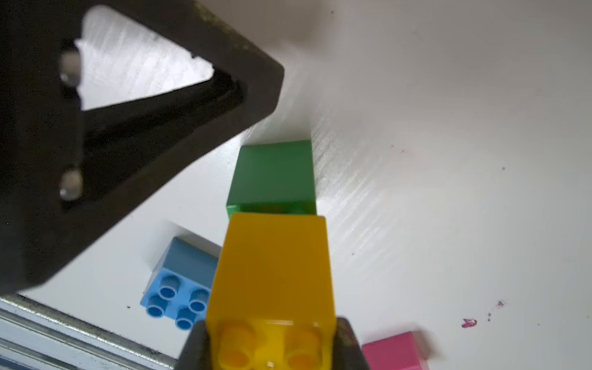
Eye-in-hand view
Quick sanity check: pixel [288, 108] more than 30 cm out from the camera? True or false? False.
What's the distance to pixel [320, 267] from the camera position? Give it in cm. 10.1
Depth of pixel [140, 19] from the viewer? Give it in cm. 6.2
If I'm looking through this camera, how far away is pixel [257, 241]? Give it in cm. 10.7
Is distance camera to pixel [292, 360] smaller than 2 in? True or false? False.
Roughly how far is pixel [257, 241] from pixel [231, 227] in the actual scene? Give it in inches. 0.4
